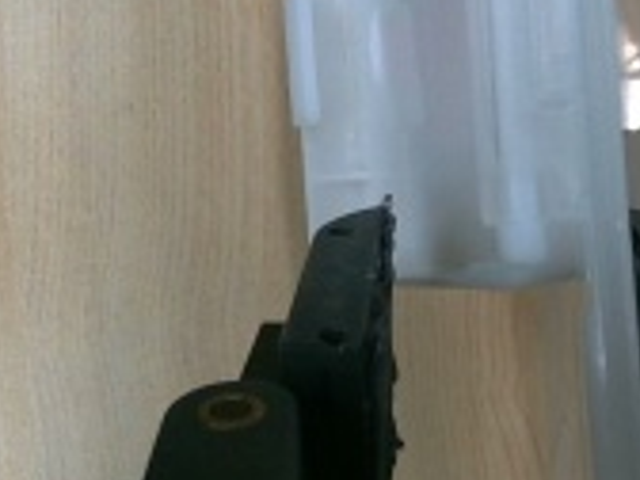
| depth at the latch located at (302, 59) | 123mm. |
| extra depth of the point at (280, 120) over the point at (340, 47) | 57mm. |
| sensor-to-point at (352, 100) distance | 120mm. |
